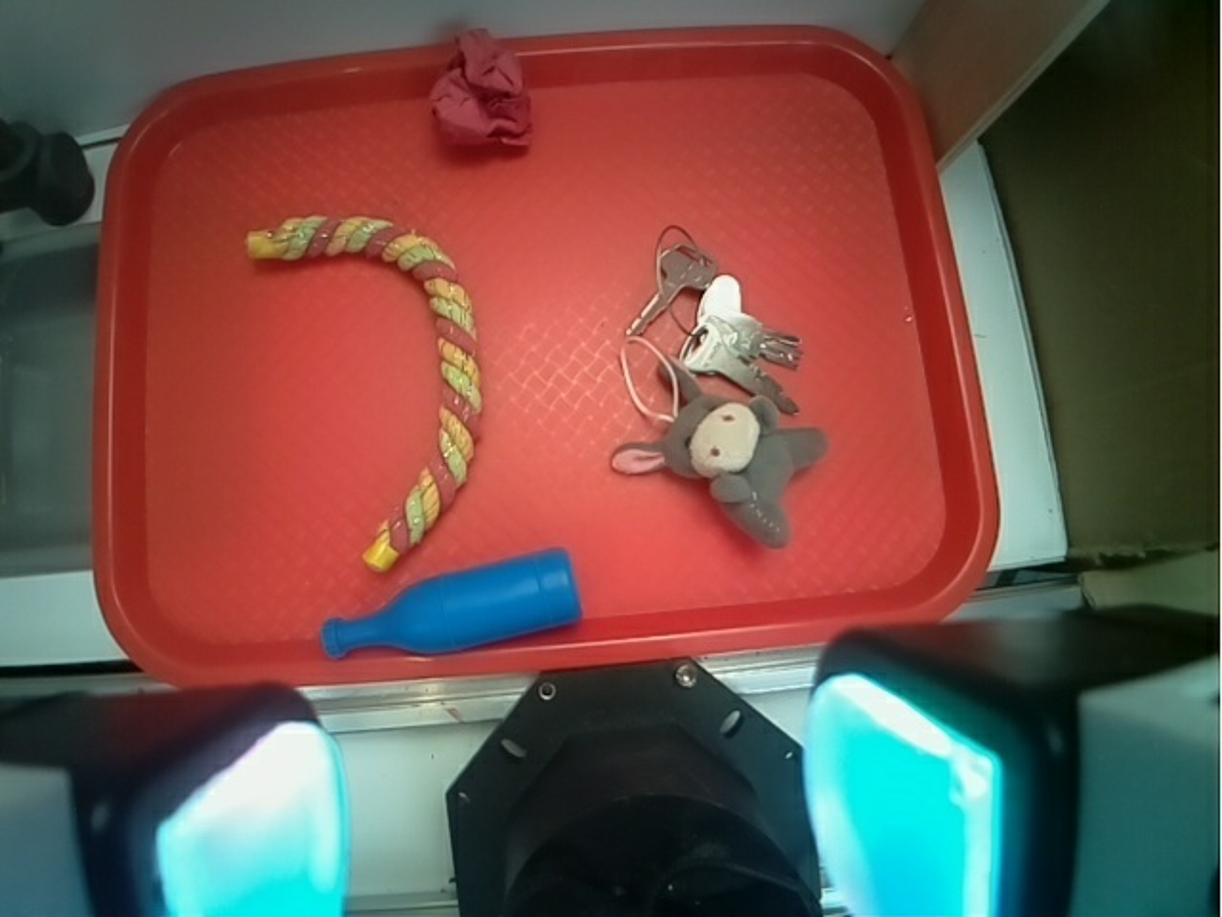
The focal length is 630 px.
crumpled red paper position in the image: (480, 94)
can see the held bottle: No.
distance from camera to the red tray at pixel (170, 629) (millimetres): 269
object width the blue bottle (millimetres): 31
